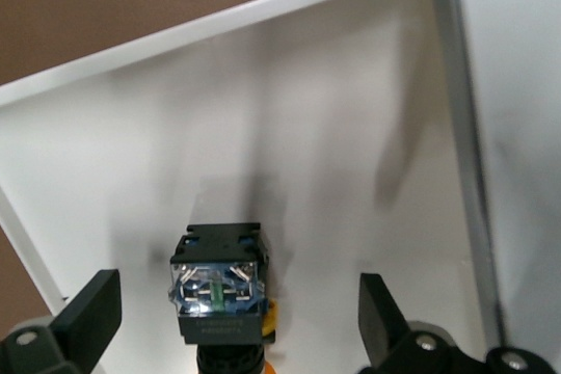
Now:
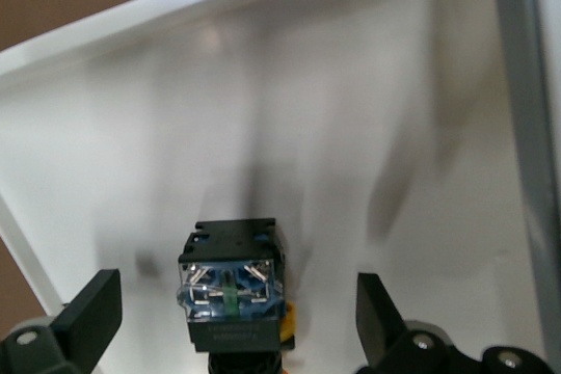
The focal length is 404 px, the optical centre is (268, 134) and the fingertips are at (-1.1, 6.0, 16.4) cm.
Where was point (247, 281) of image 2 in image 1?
[232, 281]
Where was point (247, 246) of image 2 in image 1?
[233, 249]
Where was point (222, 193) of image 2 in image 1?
[212, 199]
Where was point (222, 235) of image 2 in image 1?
[211, 238]
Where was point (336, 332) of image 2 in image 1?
[316, 328]
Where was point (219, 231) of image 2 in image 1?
[208, 234]
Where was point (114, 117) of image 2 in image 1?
[117, 129]
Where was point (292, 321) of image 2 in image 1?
[274, 317]
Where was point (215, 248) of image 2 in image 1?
[204, 250]
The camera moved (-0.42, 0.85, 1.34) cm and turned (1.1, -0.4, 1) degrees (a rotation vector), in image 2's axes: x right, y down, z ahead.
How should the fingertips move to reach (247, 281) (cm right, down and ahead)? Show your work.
Same point in image 1: (232, 281)
Lens distortion: small, but there's too little parallax to triangulate reliably
Depth ≈ 14.0 cm
Right of the camera = (x - centre x) × depth / focal length = (247 - 268) × 14.0 / 404 = -0.7 cm
Down from the camera = (y - centre y) × depth / focal length = (281 - 134) × 14.0 / 404 = 5.1 cm
From the fingertips = (right, down, depth) - fingertips = (-0.7, 5.1, 14.0) - (-1.1, 6.0, 16.4) = (0.4, -0.9, -2.4) cm
Is that point where the fingertips would close? maybe
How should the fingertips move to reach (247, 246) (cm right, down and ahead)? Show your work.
Same point in image 1: (233, 249)
Lens distortion: small
Corrected for the turn = (233, 249) rotated by (-1.1, 0.4, -1) degrees = (238, 258)
Shift in y = 258 - 246 = 12 px
Pixels from centre = 258 - 134 = 124 px
Depth = (focal length × move down - pixels from centre × move ahead) / shift = (404 × 0.85 - 124 × 1.34) / 12 = (343.4 - 166.16) / 12 = 177.24 / 12 = 14.8 cm
Right of the camera = (x - centre x) × depth / focal length = (247 - 268) × 14.8 / 404 = -0.8 cm
Down from the camera = (y - centre y) × depth / focal length = (246 - 134) × 14.8 / 404 = 4.1 cm
From the fingertips = (right, down, depth) - fingertips = (-0.8, 4.1, 14.8) - (-1.1, 6.0, 16.4) = (0.3, -1.9, -1.6) cm
Is that point where the fingertips would close? no
